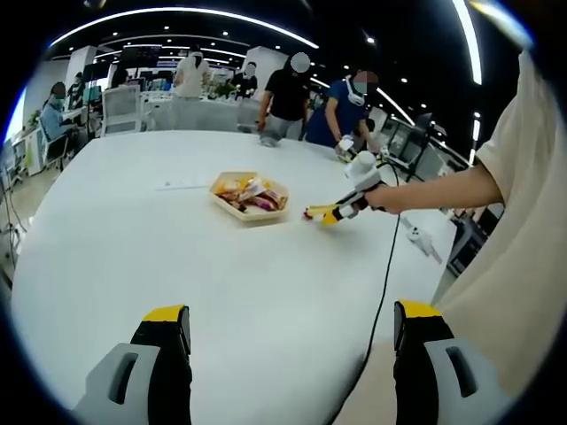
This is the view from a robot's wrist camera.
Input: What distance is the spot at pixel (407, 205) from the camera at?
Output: 335 mm
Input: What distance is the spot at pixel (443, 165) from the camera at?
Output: 4116 mm
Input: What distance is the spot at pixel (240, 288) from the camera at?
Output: 277 mm
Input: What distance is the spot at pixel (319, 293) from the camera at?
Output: 314 mm
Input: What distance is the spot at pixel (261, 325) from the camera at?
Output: 238 mm
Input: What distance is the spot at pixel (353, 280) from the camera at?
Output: 365 mm
